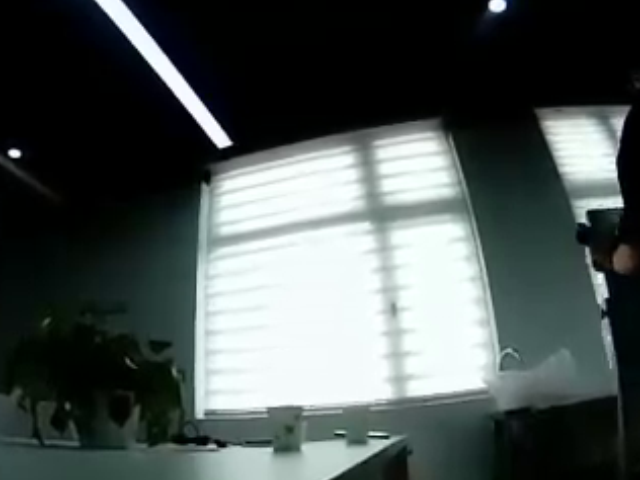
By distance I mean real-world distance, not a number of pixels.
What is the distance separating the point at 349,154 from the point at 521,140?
3.782 ft

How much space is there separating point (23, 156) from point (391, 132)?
2.784 metres

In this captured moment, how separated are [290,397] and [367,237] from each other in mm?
1034

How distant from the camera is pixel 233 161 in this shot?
3012 mm

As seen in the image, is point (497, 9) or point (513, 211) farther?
point (513, 211)

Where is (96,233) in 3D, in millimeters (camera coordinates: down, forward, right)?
(-98, 3060, -1758)

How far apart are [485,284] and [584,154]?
3.786ft

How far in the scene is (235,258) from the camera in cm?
273.0

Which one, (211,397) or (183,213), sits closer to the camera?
(211,397)

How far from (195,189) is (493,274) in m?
2.043

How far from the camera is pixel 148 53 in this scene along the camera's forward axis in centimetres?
192.7

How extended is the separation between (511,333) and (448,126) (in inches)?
54.31

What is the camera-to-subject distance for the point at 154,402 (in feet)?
2.752

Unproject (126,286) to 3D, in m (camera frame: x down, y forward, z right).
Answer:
(0.297, 2.751, -1.345)

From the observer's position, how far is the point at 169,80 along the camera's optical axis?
82.88 inches

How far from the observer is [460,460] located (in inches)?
73.13

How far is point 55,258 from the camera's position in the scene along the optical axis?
3068 mm

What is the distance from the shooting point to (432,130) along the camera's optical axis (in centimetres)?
277.0

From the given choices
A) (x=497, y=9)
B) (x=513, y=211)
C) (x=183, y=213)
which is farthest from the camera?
(x=183, y=213)

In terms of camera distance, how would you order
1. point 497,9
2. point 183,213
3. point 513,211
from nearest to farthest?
point 497,9 < point 513,211 < point 183,213

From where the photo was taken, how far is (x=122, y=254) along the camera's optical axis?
9.469 ft

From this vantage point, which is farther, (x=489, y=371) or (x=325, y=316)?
(x=325, y=316)

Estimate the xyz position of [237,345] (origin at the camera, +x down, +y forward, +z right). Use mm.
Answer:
(628, 2470, -490)
